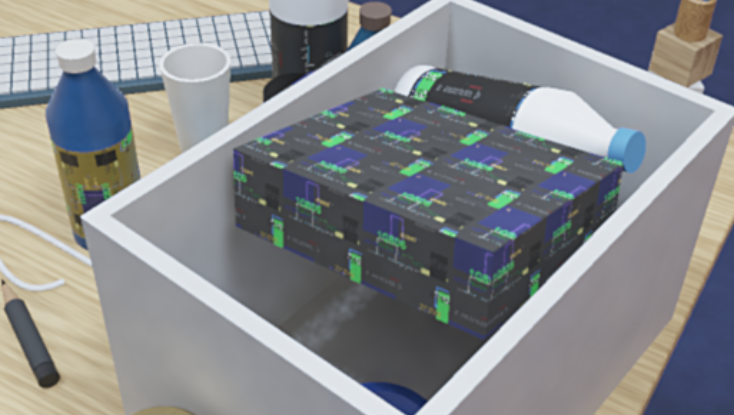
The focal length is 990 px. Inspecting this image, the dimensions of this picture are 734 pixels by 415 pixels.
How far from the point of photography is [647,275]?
71.3cm

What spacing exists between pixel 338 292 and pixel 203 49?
285mm

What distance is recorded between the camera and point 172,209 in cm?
65.8

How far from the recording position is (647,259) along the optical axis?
27.24 inches

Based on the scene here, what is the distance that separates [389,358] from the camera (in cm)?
81.2

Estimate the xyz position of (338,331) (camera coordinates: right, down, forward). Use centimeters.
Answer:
(-2.4, 10.4, 83.3)

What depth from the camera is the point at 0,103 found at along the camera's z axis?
106.0 cm

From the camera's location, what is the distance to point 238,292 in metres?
0.764

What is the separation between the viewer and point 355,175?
25.15 inches

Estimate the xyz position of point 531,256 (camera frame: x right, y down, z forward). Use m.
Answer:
(0.099, 0.030, 0.598)

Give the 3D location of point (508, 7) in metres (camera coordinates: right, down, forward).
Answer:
(0.407, -0.573, 2.839)

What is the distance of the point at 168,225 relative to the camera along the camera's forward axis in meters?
0.662

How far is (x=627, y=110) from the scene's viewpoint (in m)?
0.760
